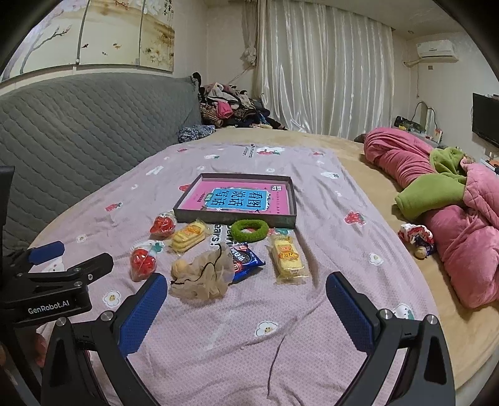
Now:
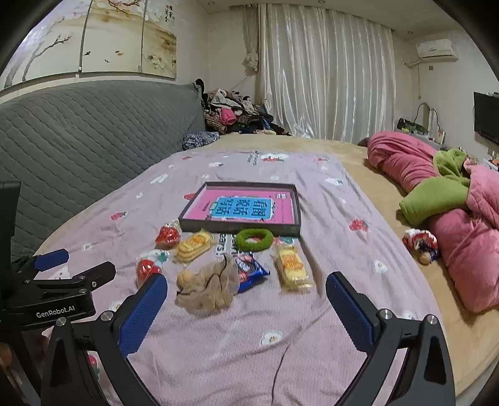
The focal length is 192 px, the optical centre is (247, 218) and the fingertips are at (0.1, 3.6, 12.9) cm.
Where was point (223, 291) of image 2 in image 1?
[217, 280]
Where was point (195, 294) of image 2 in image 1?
[189, 284]
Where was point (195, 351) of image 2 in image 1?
[189, 342]
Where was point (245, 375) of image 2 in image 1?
[240, 366]
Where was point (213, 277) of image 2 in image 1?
[208, 266]
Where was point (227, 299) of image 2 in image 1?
[221, 288]
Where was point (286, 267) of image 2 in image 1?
[282, 257]
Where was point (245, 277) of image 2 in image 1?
[240, 267]
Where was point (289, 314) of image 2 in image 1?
[284, 304]
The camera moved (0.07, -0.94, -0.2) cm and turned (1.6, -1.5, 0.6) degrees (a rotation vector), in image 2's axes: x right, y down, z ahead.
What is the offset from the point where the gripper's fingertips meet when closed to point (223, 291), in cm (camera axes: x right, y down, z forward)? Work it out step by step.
Match in image 1: (217, 280)
Lens distortion: small
With the camera's turn undone = (217, 280) rotated by (-1.6, 1.5, -0.6) degrees = (223, 286)
Disparity in y = 286 - 291 = -5 px, too small to triangulate
Estimated depth ≈ 25.8 cm
Right of the camera ≈ -3.5 cm
Down from the camera ≈ 10.4 cm
From the fingertips = (right, down, depth) - fingertips = (-3.5, 10.4, 25.8) - (0.1, 3.6, 12.9) = (-3.6, 6.8, 12.9) cm
Between the fingers? no
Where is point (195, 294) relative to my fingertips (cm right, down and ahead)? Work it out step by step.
Match in image 1: (189, 284)
Lens distortion: small
With the camera's turn undone = (189, 284) rotated by (-1.6, 1.5, -0.6) degrees = (195, 290)
Disparity in y = 290 - 294 = -4 px, too small to triangulate
Estimated depth ≈ 25.1 cm
Right of the camera ≈ -7.5 cm
Down from the camera ≈ 10.9 cm
From the fingertips = (right, down, depth) - fingertips = (-7.5, 10.9, 25.1) - (0.1, 3.6, 12.9) = (-7.6, 7.3, 12.2) cm
Between the fingers? no
